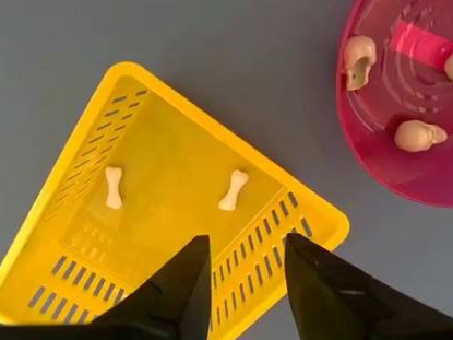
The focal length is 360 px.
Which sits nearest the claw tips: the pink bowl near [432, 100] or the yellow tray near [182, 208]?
The yellow tray
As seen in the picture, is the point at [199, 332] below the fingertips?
Yes
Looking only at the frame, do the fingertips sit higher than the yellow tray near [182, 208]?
No
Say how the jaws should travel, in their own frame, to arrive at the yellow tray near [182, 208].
Left by 3.0 cm; down by 2.4 cm; forward by 9.6 cm
